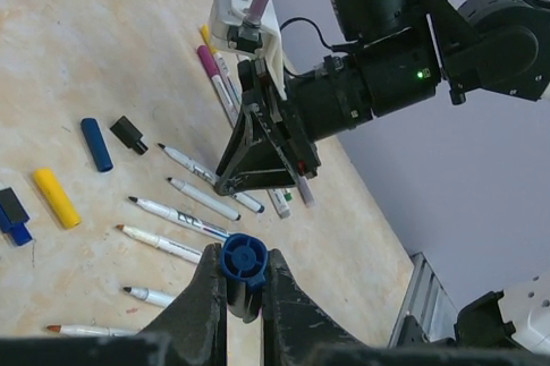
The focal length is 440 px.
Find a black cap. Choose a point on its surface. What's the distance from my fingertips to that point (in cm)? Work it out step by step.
Where the fingertips would meet: pixel (249, 258), depth ≈ 14.9 cm
Black cap: pixel (125, 132), depth ≈ 35.7 cm
Ahead = object depth − fingertip depth = 35.7 − 14.9 = 20.8 cm
Right of the fingertips ≈ -9.8 cm
Down from the fingertips ≈ -7.5 cm
Distance = √(ahead² + right² + down²) = √(20.8² + (-9.8)² + (-7.5)²) = 24.2 cm
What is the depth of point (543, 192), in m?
0.702
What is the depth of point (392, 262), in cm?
70.2
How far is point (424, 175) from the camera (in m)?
0.775
